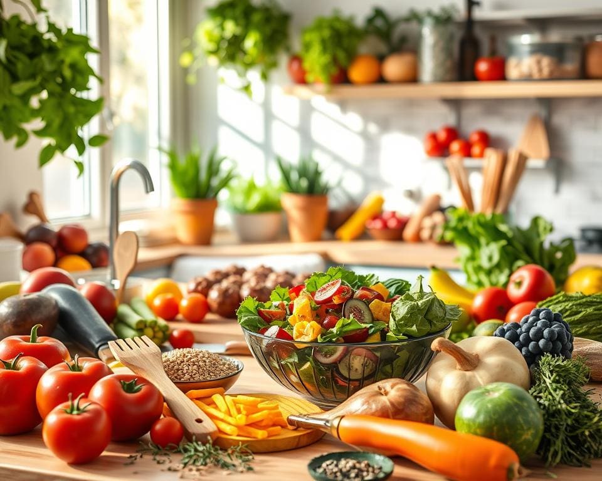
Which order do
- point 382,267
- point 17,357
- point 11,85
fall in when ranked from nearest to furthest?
1. point 17,357
2. point 11,85
3. point 382,267

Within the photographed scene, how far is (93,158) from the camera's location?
4.11 m

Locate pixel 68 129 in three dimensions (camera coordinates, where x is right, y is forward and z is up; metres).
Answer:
(-0.56, 1.96, 0.27)

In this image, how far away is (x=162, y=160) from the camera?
477cm

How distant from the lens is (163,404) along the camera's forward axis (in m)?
1.29

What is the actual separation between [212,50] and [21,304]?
3.00m

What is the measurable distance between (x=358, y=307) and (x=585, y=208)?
3.27 meters

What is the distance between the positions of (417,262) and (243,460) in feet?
8.74

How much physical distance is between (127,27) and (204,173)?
1.03m

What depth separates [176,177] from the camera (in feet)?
13.9

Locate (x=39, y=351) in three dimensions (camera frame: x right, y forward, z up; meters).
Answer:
(-0.46, 1.43, -0.20)

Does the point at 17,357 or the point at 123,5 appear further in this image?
the point at 123,5

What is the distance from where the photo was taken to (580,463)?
3.88ft

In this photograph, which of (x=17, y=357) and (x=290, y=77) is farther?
(x=290, y=77)

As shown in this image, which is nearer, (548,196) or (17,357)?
(17,357)

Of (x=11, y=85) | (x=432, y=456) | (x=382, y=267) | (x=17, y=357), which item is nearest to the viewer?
(x=432, y=456)

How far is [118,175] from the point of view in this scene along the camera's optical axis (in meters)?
2.19

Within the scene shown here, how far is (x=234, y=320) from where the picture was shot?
230 cm

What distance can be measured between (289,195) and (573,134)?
1.53m

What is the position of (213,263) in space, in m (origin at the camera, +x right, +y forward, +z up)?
(-0.43, 4.01, -0.12)

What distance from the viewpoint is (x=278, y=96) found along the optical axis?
486 centimetres

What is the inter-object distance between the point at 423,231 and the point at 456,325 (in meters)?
2.27

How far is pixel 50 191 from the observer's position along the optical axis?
391cm
